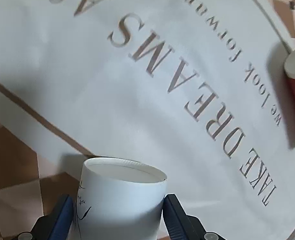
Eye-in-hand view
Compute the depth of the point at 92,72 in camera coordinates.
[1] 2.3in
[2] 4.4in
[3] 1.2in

[2]

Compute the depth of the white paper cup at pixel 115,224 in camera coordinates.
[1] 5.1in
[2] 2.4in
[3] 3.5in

[3]

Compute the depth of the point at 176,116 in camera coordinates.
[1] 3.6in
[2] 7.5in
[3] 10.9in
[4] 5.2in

[4]

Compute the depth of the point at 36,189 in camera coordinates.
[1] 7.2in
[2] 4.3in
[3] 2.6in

[2]

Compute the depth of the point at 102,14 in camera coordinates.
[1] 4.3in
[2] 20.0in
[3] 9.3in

[1]

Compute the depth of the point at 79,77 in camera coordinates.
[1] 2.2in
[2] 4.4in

[2]

